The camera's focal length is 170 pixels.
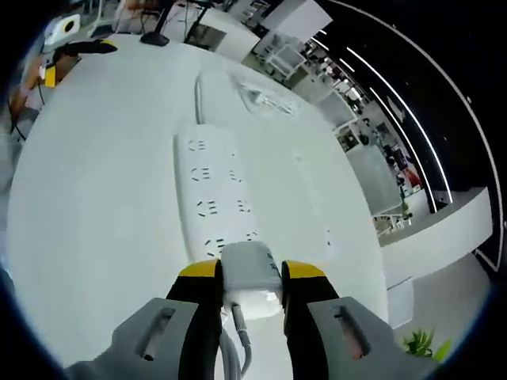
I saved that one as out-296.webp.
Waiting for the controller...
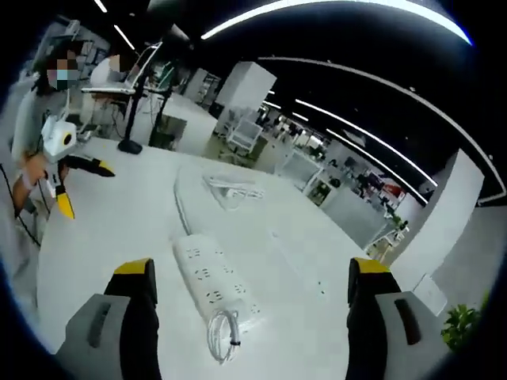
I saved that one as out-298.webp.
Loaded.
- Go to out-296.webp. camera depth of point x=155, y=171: 19.4 centimeters
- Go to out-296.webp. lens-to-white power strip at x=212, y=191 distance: 19.9 centimeters
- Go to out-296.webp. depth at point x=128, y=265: 13.0 centimeters
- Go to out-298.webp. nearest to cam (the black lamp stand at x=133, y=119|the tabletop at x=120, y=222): the tabletop
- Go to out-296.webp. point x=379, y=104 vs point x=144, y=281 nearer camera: point x=144, y=281
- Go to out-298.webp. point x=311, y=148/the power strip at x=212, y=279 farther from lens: point x=311, y=148
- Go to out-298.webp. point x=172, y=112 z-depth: 170.1 centimeters
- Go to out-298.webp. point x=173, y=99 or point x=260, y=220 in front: point x=260, y=220
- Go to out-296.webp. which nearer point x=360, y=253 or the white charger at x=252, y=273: the white charger at x=252, y=273
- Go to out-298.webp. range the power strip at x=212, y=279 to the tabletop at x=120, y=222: 21.8 centimeters
